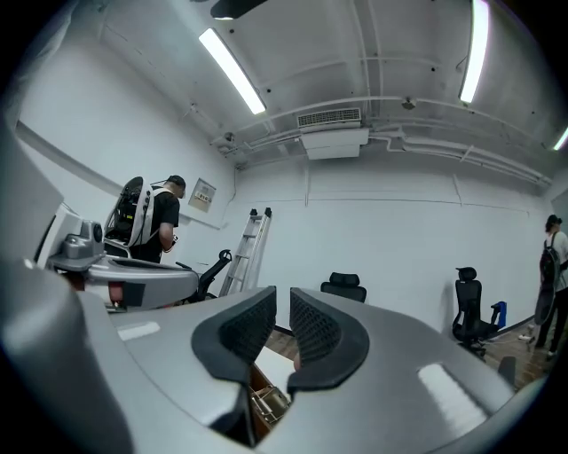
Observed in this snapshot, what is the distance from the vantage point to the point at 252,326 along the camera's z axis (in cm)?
6.8

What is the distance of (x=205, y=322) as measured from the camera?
0.153 ft

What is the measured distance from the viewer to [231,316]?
56 mm

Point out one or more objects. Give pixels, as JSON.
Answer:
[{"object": "person", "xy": [159, 221]}, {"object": "ladder", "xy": [246, 248]}]

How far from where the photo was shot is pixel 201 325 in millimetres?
44

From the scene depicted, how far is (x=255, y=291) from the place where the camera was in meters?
0.094
